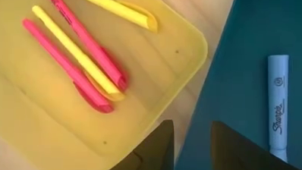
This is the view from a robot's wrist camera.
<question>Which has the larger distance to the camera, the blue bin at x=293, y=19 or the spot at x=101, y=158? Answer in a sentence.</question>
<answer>Between the blue bin at x=293, y=19 and the spot at x=101, y=158, the more distant from the lens is the spot at x=101, y=158.</answer>
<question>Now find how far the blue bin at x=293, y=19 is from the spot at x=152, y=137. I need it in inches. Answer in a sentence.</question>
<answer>The 3D distance between the spot at x=152, y=137 and the blue bin at x=293, y=19 comes to 8.6 inches.</answer>
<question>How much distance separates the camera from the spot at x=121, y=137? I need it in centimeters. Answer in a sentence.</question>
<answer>The spot at x=121, y=137 is at a depth of 28.4 centimeters.</answer>
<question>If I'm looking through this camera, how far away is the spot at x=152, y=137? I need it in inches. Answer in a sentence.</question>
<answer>In camera coordinates, the spot at x=152, y=137 has a depth of 3.4 inches.</answer>
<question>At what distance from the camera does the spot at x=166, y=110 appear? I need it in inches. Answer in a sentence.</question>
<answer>The spot at x=166, y=110 has a depth from the camera of 10.7 inches.</answer>
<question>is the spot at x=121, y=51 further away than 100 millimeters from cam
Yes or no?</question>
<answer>yes</answer>
